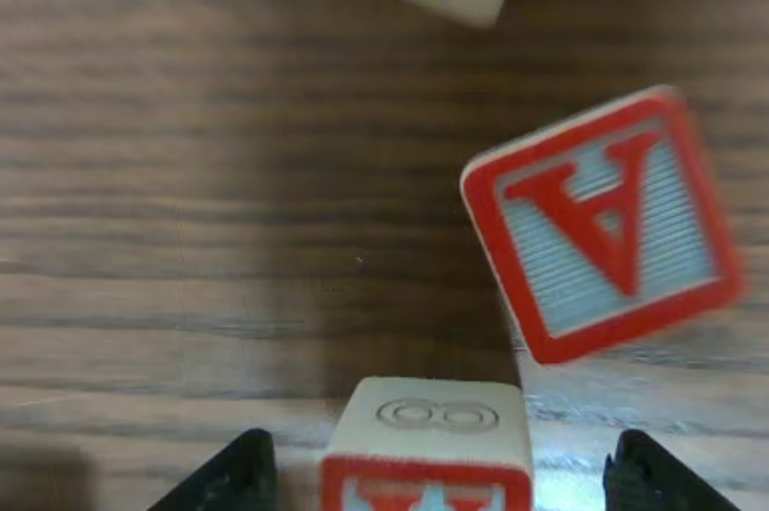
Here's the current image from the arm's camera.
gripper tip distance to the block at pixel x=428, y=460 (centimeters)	0.7
